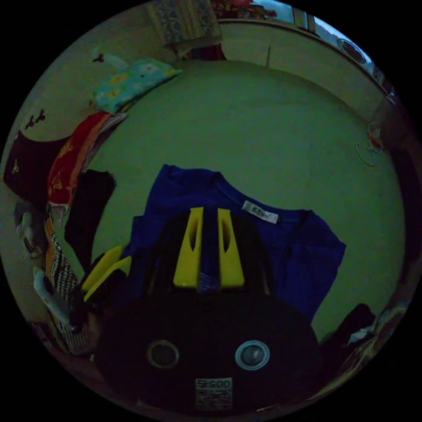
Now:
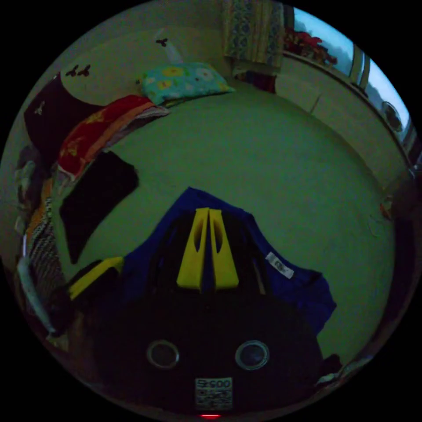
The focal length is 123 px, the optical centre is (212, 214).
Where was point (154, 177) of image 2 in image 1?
[127, 173]
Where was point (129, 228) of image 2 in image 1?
[118, 223]
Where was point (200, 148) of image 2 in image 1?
[160, 133]
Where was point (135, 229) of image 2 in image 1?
[123, 221]
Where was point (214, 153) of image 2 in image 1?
[172, 131]
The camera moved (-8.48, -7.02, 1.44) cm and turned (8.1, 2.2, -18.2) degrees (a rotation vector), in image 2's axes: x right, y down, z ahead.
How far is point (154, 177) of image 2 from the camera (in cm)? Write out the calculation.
Match in image 1: (127, 173)
Lens distortion: too large to triangulate
Estimated depth: about 41.0 cm
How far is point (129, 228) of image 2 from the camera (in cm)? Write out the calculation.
Match in image 1: (118, 223)
Lens distortion: too large to triangulate
Estimated depth: about 33.1 cm
